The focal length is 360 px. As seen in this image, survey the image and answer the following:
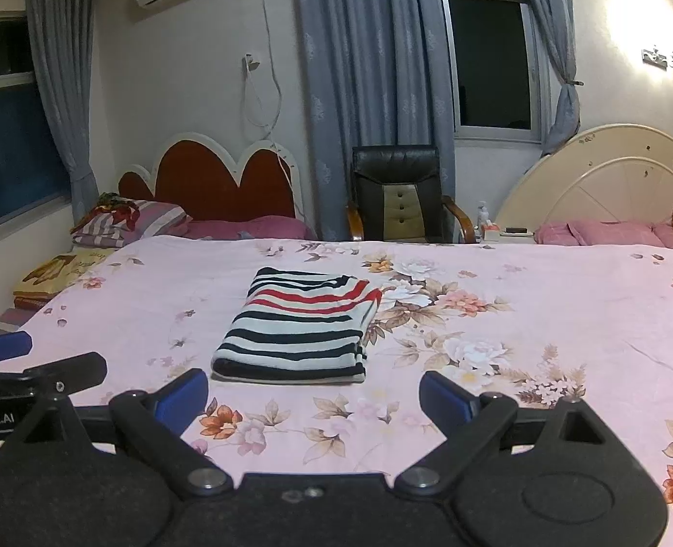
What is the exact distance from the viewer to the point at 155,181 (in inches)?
86.69

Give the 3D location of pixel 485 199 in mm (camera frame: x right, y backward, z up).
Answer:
(864, -1954, 434)

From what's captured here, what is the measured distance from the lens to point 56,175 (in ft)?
5.947

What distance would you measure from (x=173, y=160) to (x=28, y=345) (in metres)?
2.255

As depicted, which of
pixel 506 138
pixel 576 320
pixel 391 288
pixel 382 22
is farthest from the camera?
pixel 506 138

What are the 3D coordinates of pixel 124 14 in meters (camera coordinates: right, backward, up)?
(-1.458, -1.745, 1.871)

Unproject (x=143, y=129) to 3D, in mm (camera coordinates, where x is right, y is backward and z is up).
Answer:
(-1312, -2113, 1015)

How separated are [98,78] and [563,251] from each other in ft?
9.634

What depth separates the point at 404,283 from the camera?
727mm

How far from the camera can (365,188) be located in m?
1.750

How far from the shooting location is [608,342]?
0.479m

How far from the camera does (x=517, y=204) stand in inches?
73.70

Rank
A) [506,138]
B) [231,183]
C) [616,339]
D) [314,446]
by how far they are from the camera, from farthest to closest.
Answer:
1. [231,183]
2. [506,138]
3. [616,339]
4. [314,446]

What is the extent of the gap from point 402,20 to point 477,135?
29.92 inches

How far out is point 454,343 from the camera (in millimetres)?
533

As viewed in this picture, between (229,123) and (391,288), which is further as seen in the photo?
(229,123)

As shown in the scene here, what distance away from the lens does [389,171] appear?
68.15 inches

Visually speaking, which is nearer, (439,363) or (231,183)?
(439,363)

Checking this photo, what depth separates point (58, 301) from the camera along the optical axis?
675mm

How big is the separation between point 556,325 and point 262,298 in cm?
51.5

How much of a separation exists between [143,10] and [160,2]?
0.596ft

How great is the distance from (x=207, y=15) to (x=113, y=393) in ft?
7.354
